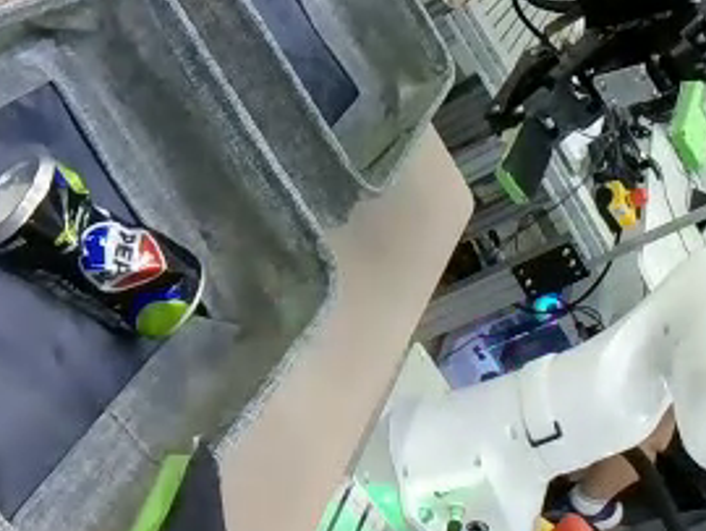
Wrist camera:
depth of the point at [346, 103] relative to the point at [92, 181], how much more
Answer in a sentence.
The point at [346, 103] sits deeper in the scene than the point at [92, 181], by 29.3 cm.
Estimate the distance from the camera to the point at [336, 438]. Answer in a sentence.
From where the picture was taken, the point at [336, 438] is about 63.5 cm away.
Nearer to camera: the point at [362, 160], or the point at [92, 108]? Answer in a sentence.
Of the point at [362, 160] and the point at [92, 108], the lower depth value goes to the point at [92, 108].
